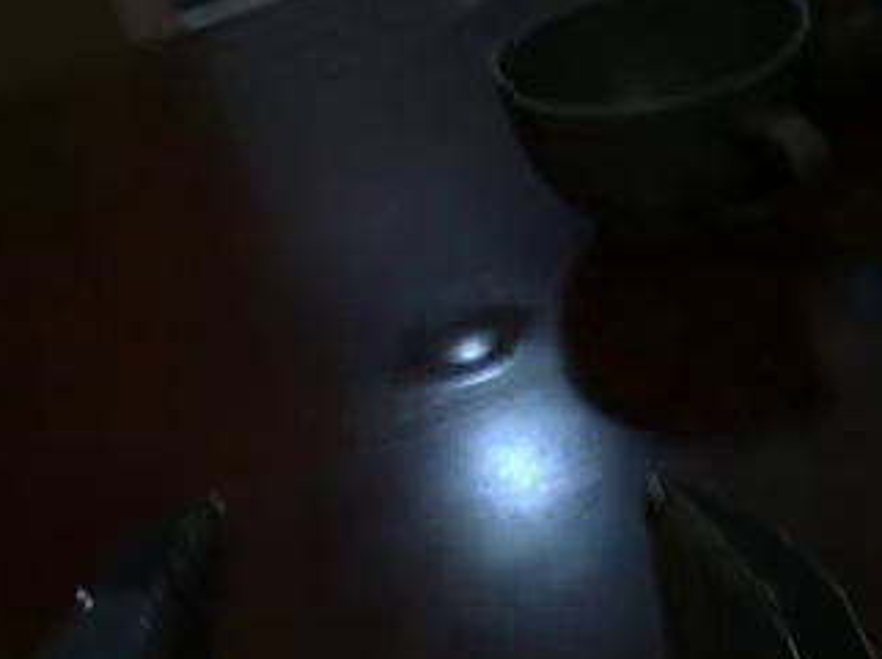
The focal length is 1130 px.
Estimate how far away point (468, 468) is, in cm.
30.4
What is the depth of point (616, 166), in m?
0.34
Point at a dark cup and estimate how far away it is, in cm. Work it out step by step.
Pixel: (707, 124)
Endpoints: (515, 125), (802, 91)
Size in pixels = √((802 − 515)² + (125 − 91)²) = 289 px
Physical size ≈ 8.5 cm
Distance from the camera = focal length × physical size / size in pixels = 1130 × 8.5 / 289 = 33.2 cm
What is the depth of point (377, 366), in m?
0.35
